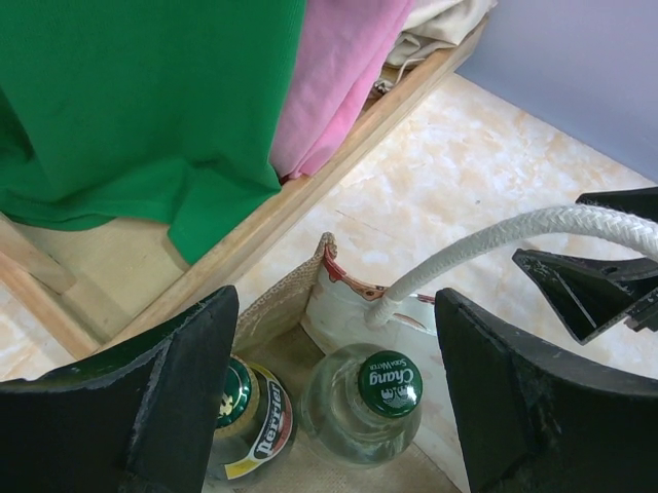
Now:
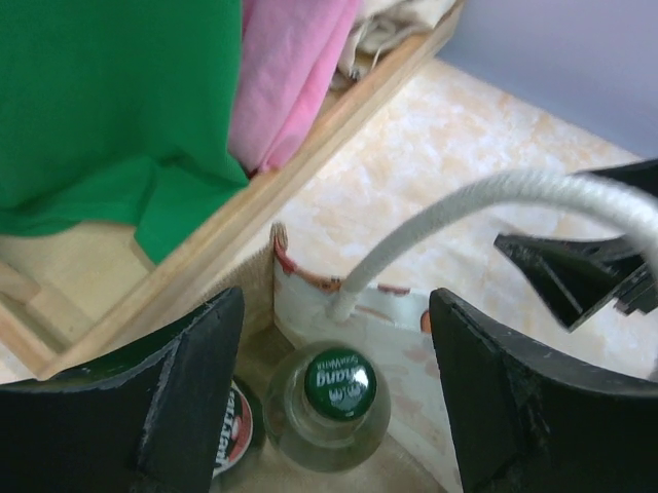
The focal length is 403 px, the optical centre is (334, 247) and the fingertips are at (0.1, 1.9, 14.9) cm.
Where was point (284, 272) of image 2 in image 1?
[329, 279]
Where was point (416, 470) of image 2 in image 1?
[431, 469]
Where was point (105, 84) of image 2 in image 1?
[155, 90]
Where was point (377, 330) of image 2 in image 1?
[408, 335]
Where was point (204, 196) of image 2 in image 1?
[236, 199]
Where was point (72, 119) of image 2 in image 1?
[121, 121]
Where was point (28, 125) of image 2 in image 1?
[81, 126]
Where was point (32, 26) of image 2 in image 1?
[101, 35]
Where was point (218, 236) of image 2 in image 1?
[250, 239]
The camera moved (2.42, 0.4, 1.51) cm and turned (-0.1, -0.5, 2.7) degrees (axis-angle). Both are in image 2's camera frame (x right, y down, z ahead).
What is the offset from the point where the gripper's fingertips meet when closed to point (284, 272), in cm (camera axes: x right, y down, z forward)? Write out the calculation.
In image 1: (329, 279)
Lens distortion: small
With the camera's turn undone = (329, 279) rotated by (0.1, 0.5, -2.7) degrees = (334, 278)
Parallax in x = 334 − 284 = 50 px
Pixels from centre = 334 − 334 = 0 px
Depth = (focal length × move right − pixels from centre × move ahead) ÷ parallax = (403 × 2.42 − 0 × 1.51) ÷ 50 = (975.26 − 0) ÷ 50 = 975.26 ÷ 50 = 19.5 cm
Right of the camera = (x − centre x) × depth ÷ focal length = (284 − 334) × 19.5 ÷ 403 = -2.4 cm
Down from the camera = (y − centre y) × depth ÷ focal length = (272 − 247) × 19.5 ÷ 403 = 1.2 cm
Offset = (right, down, depth) − fingertips = (-2.4, 1.2, 19.5) − (0.1, 1.9, 14.9) = (-2.5, -0.7, 4.6) cm
If I closed now, would that point be between the fingertips? no
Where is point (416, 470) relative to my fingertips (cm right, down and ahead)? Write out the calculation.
In image 1: (431, 469)
Lens distortion: small
With the camera's turn undone = (431, 469) rotated by (0.1, 0.5, -2.7) degrees = (445, 464)
Parallax in x = 445 − 416 = 29 px
Pixels from centre = 445 − 334 = 111 px
Depth = (focal length × move right − pixels from centre × move ahead) ÷ parallax = (403 × 2.42 − 111 × 1.51) ÷ 29 = (975.26 − 167.61) ÷ 29 = 807.65 ÷ 29 = 27.8 cm
Right of the camera ≈ 5.8 cm
Down from the camera ≈ 15.6 cm
Offset = (right, down, depth) − fingertips = (5.8, 15.6, 27.8) − (0.1, 1.9, 14.9) = (5.7, 13.7, 12.9) cm
If I closed now, would that point be between the fingertips? no
